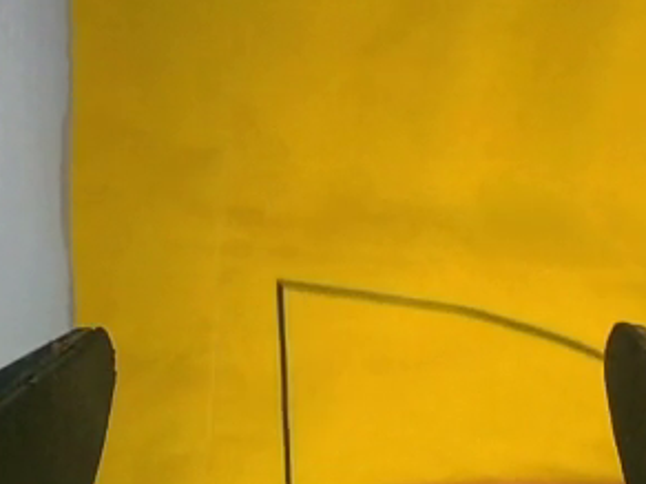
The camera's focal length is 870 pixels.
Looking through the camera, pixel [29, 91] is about 234 mm away.
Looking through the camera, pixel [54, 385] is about 123 mm away.
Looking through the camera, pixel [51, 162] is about 243 mm away.
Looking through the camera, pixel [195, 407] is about 277 mm away.
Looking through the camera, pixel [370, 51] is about 231 mm away.
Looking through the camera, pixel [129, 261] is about 255 mm away.
